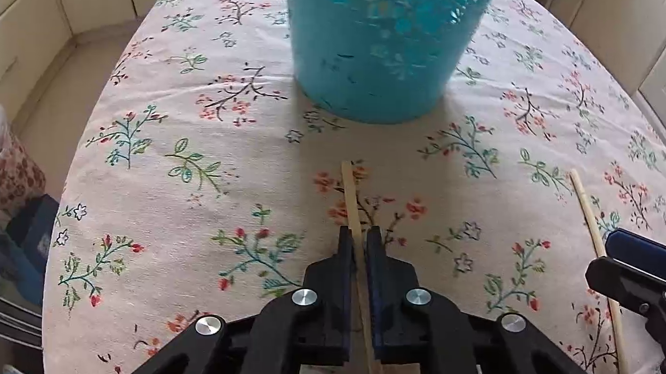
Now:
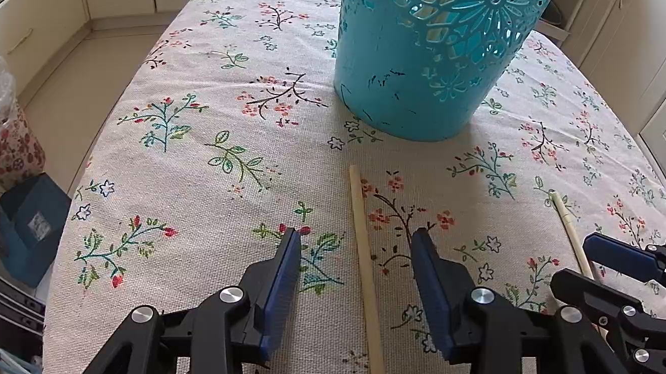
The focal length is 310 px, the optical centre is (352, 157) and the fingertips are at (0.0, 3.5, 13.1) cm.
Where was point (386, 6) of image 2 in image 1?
out of view
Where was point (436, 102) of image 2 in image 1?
[395, 81]
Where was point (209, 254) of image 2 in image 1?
[172, 266]
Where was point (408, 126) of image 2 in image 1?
[370, 109]
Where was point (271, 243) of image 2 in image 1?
[230, 249]
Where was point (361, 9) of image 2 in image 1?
out of view
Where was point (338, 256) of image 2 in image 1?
[297, 257]
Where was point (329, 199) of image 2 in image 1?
[287, 198]
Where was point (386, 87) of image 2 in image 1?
[338, 72]
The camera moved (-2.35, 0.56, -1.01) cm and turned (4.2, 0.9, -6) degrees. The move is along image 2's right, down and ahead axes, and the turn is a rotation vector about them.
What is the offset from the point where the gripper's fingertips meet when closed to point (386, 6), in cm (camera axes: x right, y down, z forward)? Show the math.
Match in image 1: out of view, so can't triangulate
Depth: about 13.1 cm
Right of the camera: about 1.5 cm
Down from the camera: about -7.0 cm
Offset = (right, down, depth) - fingertips = (1.5, -7.0, 13.1) - (0.0, 3.5, 13.1) = (1.5, -10.5, 0.0) cm
If I closed now, would that point be between the fingertips? no
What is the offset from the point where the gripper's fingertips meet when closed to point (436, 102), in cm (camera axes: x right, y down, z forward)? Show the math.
Match in image 1: (395, 81)
Lens distortion: small
Corrected for the turn = (395, 81) rotated by (-4.2, -0.9, 6) degrees = (396, 109)
Parallax in x = 396 - 436 = -40 px
Pixels from centre = 396 - 352 = 44 px
Depth = (focal length * move right - pixels from centre * move ahead) / parallax = (310 * (-2.35) - 44 * (-1.01)) / (-40) = (-728.5 - (-44.44)) / (-40) = -684.06 / (-40) = 17.1 cm
Right of the camera: about 4.8 cm
Down from the camera: about -3.1 cm
Offset = (right, down, depth) - fingertips = (4.8, -3.1, 17.1) - (0.0, 3.5, 13.1) = (4.8, -6.6, 4.0) cm
If I closed now, would that point be between the fingertips? no
